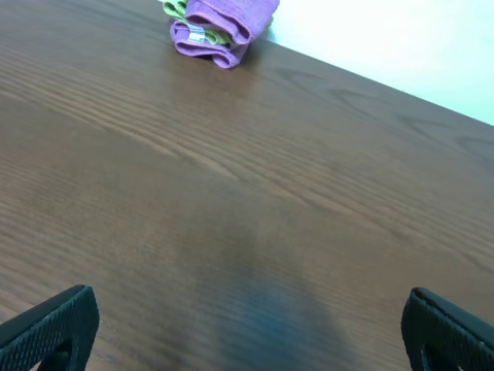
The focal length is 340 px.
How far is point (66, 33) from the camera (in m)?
0.42
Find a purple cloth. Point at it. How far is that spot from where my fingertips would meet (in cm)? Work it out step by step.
Where the fingertips would meet: at (244, 304), depth ≈ 9.5 cm
Purple cloth: at (227, 56), depth ≈ 45.5 cm
Forward = object depth - fingertip depth = 45.5 - 9.5 = 36.0 cm
Right of the fingertips ≈ -2.6 cm
Down from the fingertips ≈ -21.0 cm
Distance = sqrt(forward^2 + right^2 + down^2) = sqrt(36.0^2 + (-2.6)^2 + (-21.0)^2) = 41.8 cm
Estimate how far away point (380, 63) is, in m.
0.57
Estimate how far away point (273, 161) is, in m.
0.36
